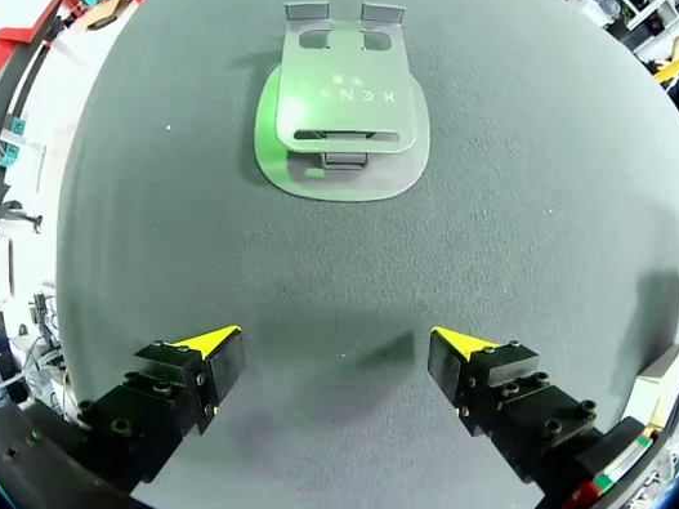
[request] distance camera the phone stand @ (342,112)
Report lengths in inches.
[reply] roughly 3.9 in
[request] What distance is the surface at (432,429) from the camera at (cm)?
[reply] roughly 11.8 cm
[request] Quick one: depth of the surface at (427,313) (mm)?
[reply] roughly 118 mm
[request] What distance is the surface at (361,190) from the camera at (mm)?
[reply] roughly 117 mm
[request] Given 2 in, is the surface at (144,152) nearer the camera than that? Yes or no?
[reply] no
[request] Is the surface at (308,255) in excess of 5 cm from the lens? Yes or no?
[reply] yes
